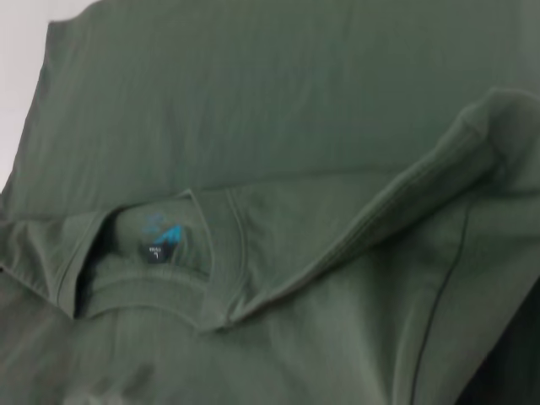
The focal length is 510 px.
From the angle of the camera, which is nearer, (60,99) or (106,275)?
(106,275)

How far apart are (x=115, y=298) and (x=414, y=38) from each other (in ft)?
0.87

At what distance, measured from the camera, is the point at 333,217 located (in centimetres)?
28.1

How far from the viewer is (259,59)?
36.6cm

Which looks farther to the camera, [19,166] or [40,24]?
[40,24]

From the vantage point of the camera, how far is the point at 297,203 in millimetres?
300

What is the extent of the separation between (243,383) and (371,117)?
0.539 feet

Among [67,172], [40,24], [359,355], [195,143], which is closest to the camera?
[359,355]

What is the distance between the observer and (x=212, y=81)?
39.1 cm

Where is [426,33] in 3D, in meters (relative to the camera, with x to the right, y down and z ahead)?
(0.084, -0.095, 0.285)

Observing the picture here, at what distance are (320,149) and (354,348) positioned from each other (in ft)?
0.38

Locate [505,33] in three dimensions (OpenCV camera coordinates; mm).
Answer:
(114, -85, 254)

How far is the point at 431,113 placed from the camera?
26.5 cm

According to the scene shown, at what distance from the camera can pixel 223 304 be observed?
30.6 cm

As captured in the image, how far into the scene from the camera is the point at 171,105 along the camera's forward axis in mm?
413

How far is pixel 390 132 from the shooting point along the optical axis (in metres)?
0.28

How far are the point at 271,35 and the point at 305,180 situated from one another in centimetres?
12.5

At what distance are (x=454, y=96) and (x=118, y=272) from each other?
0.26m

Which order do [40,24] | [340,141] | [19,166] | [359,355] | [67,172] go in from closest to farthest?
1. [359,355]
2. [340,141]
3. [67,172]
4. [19,166]
5. [40,24]

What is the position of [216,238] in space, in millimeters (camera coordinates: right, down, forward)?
(-38, 22, 327)

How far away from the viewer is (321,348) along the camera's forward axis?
0.26 m

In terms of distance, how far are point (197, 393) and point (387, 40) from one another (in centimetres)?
23.5

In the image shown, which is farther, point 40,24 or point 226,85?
point 40,24
